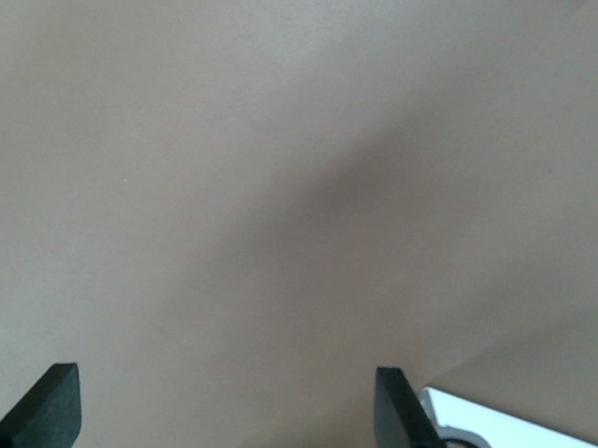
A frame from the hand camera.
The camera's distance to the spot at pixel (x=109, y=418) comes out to 0.535 m.
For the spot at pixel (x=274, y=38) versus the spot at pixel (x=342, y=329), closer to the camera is the spot at pixel (x=274, y=38).
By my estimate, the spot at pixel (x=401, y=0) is 0.382 m from the camera.
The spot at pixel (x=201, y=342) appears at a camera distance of 0.495 m.
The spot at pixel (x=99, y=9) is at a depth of 0.397 m.
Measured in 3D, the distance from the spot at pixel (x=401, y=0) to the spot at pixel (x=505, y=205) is 0.186 m.
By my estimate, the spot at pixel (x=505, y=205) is 0.430 m from the camera.
